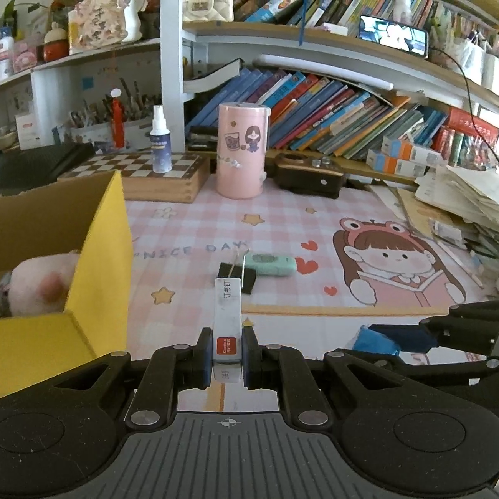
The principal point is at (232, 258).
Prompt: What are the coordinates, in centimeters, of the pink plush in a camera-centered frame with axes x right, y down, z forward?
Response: (-15.9, 2.0, 20.3)

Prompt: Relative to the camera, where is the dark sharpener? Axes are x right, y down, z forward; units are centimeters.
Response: (14.5, -16.6, 49.1)

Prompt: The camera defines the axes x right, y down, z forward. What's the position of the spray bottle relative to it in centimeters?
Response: (-11.2, -20.0, 42.5)

